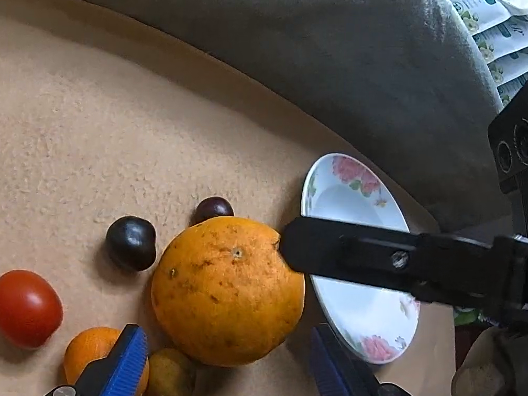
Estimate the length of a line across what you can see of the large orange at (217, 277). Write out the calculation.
Actual size: about 6.6 cm
Opposite edges: (189, 228), (263, 355)
Size in the image = sqrt((263 - 189)^2 + (355 - 228)^2) = 147 px
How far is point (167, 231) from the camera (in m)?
0.178
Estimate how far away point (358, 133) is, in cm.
28.8
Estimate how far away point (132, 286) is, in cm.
15.7
